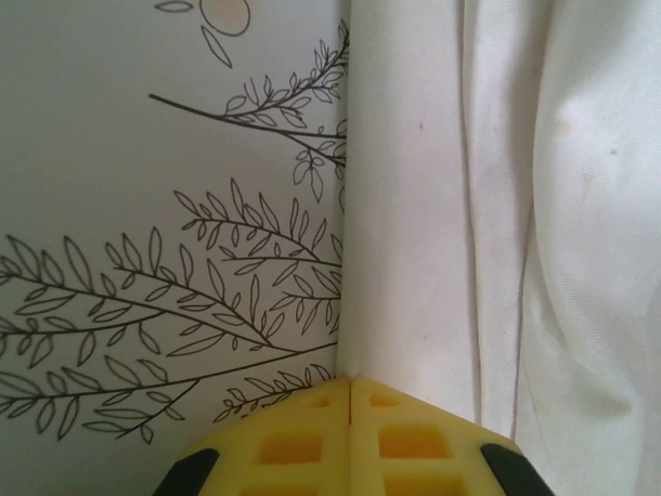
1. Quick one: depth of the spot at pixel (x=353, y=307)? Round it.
I'd say 9 centimeters.
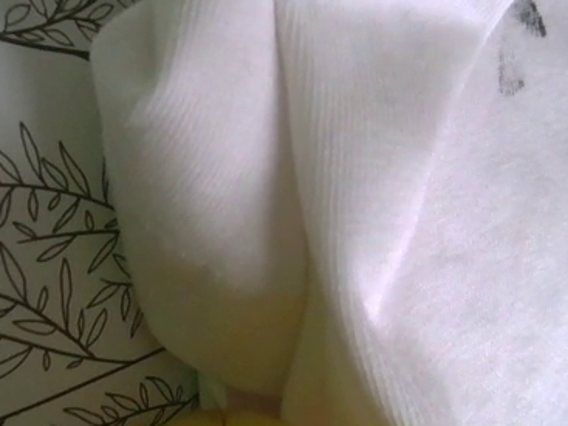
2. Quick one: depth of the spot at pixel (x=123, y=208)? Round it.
I'd say 8 centimeters.
